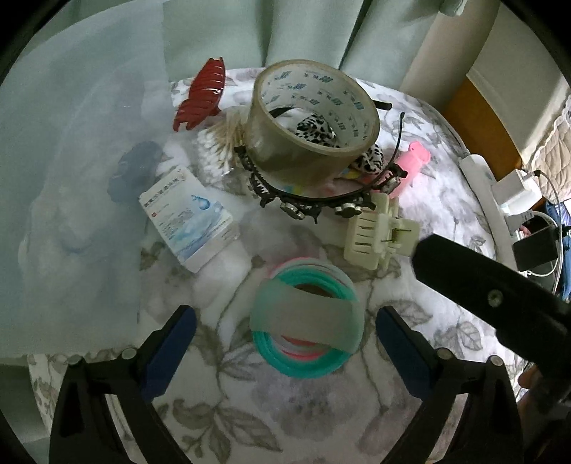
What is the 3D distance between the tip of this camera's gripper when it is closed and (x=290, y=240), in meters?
0.050

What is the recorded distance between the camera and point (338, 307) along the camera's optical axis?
12.1cm

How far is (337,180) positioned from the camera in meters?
0.186

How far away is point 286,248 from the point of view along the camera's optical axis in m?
0.161

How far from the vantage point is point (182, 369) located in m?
0.122

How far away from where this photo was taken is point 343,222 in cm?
17.2

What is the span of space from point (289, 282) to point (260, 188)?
68mm

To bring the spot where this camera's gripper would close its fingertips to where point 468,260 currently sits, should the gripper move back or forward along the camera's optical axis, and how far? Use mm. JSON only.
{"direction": "back", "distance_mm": 75}

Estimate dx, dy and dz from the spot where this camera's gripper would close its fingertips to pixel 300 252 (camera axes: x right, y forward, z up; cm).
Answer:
(1.1, 3.0, 2.9)

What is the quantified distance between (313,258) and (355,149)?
0.269 ft

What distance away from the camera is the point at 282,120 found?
8.42 inches

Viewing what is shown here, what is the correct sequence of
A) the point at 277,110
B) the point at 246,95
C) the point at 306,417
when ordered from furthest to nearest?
the point at 246,95, the point at 277,110, the point at 306,417

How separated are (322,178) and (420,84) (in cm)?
35.3

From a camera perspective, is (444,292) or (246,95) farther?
(246,95)

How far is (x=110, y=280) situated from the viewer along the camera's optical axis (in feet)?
0.449

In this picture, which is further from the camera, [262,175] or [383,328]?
[262,175]

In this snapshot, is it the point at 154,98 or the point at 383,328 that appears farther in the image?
the point at 154,98

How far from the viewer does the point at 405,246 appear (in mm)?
122

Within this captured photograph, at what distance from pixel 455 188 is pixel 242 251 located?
26.1cm

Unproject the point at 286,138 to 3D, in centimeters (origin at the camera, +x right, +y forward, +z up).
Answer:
(0.0, 10.7, 5.6)

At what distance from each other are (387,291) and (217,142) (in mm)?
185

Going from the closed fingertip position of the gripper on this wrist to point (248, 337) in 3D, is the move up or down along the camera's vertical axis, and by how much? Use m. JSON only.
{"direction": "down", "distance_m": 0.028}

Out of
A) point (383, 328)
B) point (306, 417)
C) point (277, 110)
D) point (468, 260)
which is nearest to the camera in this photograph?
point (468, 260)

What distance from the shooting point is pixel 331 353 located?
115mm

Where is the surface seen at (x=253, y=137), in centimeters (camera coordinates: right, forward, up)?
(-2.2, 13.3, 7.2)

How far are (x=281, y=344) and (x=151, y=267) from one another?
114mm

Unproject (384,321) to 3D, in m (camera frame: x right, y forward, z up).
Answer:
(0.048, 0.094, -0.037)
